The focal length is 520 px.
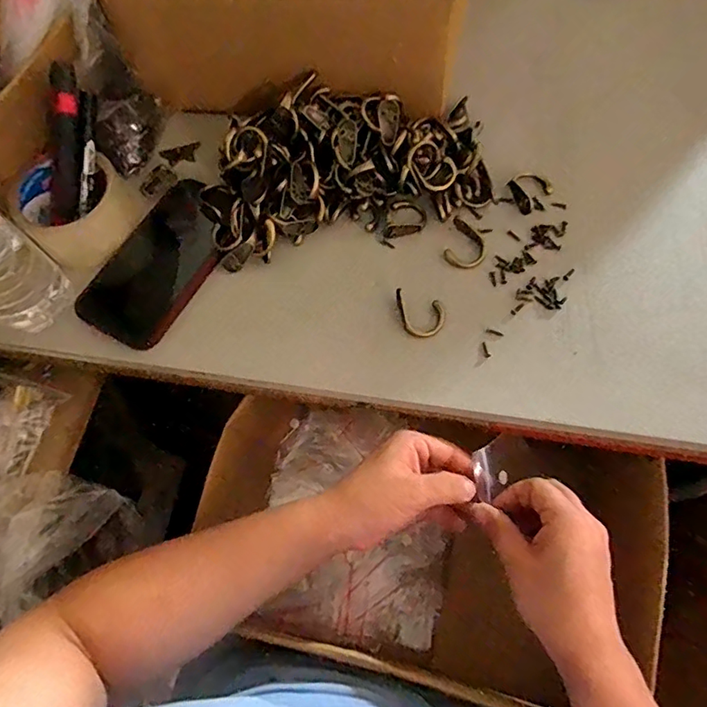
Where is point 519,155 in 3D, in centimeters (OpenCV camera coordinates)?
(15.5, -18.5, 48.6)

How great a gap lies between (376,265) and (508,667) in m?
0.36

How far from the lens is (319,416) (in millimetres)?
553

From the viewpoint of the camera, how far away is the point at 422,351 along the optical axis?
1.360ft

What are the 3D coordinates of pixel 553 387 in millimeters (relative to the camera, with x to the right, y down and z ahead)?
(152, 26, 396)

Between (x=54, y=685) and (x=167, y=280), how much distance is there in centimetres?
30.3

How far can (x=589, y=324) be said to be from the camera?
41.5cm

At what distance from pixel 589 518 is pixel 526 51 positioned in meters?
0.46

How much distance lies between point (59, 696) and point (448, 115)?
53.6cm

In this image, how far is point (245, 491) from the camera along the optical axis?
1.603ft

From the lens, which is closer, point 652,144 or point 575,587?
point 575,587

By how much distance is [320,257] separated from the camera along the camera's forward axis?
1.499 ft

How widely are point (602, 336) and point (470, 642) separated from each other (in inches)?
11.38

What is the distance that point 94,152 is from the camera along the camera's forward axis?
0.44 meters

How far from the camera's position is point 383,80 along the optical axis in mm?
465

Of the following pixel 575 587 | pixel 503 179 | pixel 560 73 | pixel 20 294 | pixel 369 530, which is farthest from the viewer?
pixel 560 73

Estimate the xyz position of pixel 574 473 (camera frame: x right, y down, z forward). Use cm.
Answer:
(18.7, 10.2, 44.2)

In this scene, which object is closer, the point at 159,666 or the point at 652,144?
the point at 159,666

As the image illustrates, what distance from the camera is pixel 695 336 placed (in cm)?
40.5

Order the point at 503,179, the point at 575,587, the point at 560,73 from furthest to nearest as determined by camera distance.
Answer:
the point at 560,73
the point at 503,179
the point at 575,587

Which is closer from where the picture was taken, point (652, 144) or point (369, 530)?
point (369, 530)

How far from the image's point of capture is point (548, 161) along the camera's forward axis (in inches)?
19.10

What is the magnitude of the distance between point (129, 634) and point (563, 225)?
0.46 metres
